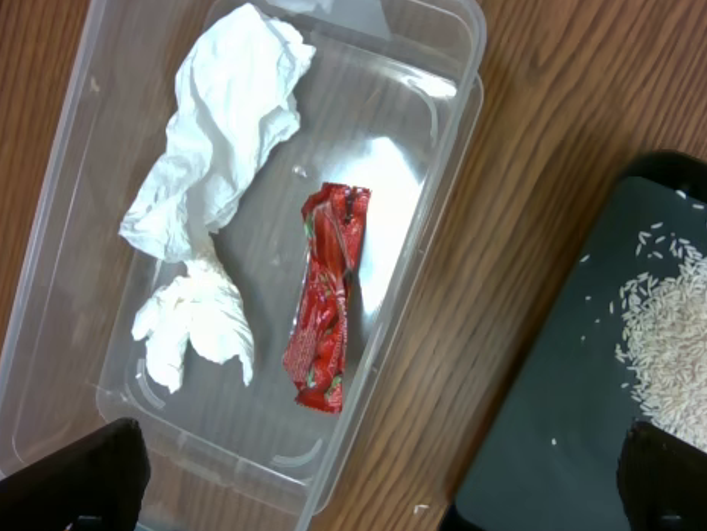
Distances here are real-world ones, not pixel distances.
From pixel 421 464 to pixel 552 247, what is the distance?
0.557ft

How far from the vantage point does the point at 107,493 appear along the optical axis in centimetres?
8.4

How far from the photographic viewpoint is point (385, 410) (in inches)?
13.25

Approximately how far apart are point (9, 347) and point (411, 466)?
0.250 m

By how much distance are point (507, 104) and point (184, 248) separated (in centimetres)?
21.5

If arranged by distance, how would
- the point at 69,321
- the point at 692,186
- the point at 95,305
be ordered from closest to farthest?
the point at 692,186 < the point at 69,321 < the point at 95,305

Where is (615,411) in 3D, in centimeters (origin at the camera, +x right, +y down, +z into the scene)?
(16.4, 9.1, 29.8)

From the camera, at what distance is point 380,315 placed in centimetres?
32.3

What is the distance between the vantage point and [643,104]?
0.283 m

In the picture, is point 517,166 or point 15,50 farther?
point 15,50

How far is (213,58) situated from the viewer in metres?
0.293

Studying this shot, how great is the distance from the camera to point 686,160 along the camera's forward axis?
0.272 m

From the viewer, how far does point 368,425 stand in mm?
340

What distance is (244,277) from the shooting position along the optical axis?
0.347m

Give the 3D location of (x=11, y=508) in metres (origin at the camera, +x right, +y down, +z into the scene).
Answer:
(-0.043, 0.031, 0.064)

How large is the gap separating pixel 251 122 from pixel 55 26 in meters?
0.189

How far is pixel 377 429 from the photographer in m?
0.339

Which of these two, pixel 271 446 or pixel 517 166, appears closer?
pixel 517 166

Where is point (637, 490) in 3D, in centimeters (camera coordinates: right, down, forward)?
(5.1, 4.1, 8.5)

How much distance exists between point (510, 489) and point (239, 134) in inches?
11.23

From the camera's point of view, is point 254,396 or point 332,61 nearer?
point 332,61

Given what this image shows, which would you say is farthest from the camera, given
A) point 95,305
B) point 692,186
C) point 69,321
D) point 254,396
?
point 254,396

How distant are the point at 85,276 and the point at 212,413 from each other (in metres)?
0.129
